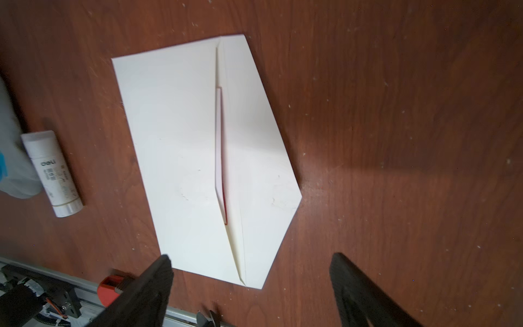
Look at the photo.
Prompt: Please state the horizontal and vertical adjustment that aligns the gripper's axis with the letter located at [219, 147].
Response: Left: 2.5 centimeters, up: 2.4 centimeters

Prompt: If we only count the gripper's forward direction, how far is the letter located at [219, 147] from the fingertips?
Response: About 8.7 centimeters

